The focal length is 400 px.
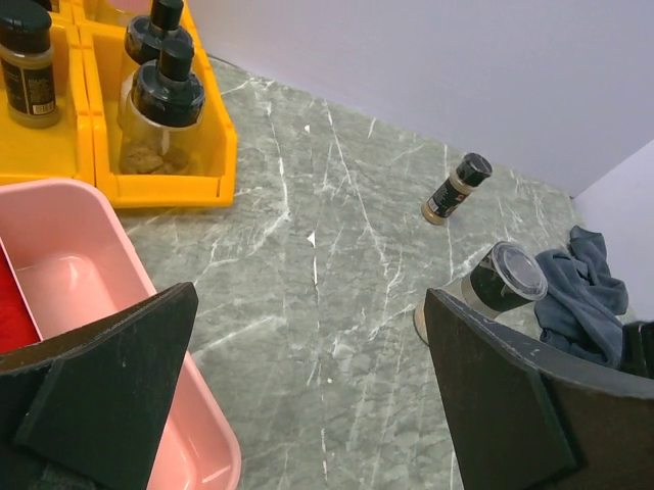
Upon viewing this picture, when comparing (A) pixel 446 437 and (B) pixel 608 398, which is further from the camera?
(A) pixel 446 437

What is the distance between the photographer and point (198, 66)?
16.69 inches

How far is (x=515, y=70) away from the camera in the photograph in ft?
2.042

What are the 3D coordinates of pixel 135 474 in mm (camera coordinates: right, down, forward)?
(-50, 60, 105)

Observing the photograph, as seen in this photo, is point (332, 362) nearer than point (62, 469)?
No

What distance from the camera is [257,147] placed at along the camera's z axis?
50.3 centimetres

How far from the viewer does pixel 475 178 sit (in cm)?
50.4

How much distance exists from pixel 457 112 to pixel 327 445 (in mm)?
572

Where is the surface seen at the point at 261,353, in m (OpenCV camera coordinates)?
(-0.057, 0.094, 0.354)

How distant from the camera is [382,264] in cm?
48.0

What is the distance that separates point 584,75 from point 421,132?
264 millimetres

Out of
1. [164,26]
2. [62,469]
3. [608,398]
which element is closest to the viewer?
[608,398]

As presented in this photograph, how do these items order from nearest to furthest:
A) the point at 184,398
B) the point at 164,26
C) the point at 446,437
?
the point at 184,398 < the point at 164,26 < the point at 446,437

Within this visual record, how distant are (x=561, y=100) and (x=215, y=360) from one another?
2.251ft

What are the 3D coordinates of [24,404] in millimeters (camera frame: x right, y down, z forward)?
(-50, 26, 66)

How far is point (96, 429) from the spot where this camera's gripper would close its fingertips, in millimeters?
80

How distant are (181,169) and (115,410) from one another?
1.134 feet

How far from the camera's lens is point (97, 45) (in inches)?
15.08

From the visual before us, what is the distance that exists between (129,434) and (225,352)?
9.68 inches

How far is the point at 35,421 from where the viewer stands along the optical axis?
0.225 feet

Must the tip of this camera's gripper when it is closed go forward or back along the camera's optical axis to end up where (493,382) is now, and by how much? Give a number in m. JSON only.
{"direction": "back", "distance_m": 0.061}

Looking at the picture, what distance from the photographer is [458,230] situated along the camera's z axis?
0.589 metres

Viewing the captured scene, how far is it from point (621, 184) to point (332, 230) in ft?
2.142

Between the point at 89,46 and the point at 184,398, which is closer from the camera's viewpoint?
the point at 184,398

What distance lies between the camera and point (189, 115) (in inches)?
13.35

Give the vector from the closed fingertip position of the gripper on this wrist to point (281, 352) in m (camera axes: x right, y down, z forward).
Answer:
(-0.034, 0.078, 0.213)

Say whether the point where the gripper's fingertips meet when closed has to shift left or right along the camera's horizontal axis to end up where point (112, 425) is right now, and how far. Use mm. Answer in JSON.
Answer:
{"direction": "left", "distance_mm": 44}
